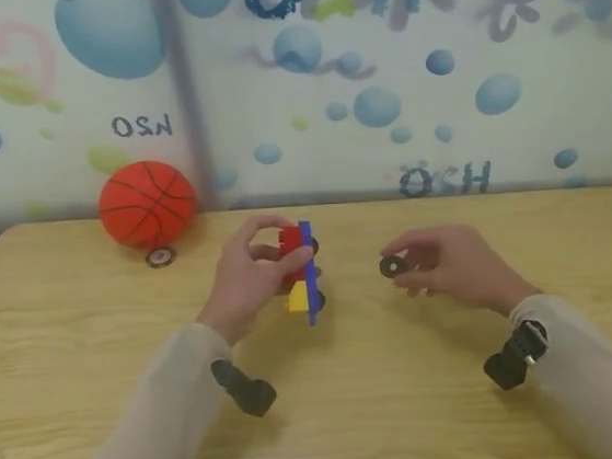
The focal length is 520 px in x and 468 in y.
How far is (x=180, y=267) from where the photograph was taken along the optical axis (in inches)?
26.02

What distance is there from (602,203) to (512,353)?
369 millimetres

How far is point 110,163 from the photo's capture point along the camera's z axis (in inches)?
27.01

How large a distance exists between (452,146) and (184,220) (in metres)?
0.369

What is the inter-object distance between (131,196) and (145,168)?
0.148 ft

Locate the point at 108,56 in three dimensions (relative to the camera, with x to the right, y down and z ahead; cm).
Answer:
(-22.8, -22.1, 57.4)

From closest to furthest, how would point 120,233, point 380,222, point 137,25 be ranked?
point 137,25, point 120,233, point 380,222

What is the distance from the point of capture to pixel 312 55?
1.973 ft

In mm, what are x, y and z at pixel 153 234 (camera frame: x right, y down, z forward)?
(-186, 6, 628)

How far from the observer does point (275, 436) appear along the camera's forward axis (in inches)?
19.02

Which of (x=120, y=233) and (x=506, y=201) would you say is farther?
(x=506, y=201)

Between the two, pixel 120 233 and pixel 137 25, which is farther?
pixel 120 233

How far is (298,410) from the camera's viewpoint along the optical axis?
49.9 centimetres

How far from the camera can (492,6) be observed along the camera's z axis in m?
0.565

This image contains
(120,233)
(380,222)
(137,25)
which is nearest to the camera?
(137,25)

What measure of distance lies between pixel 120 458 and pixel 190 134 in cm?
42.5

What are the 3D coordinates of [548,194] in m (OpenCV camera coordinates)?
(0.338, -0.055, 0.735)

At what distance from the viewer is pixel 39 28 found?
1.794 ft

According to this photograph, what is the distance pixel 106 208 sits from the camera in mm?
623

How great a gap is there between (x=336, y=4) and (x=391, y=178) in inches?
10.74

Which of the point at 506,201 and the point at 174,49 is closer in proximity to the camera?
the point at 174,49

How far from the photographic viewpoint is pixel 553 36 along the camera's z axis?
596 millimetres

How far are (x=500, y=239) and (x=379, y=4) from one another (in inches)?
13.71
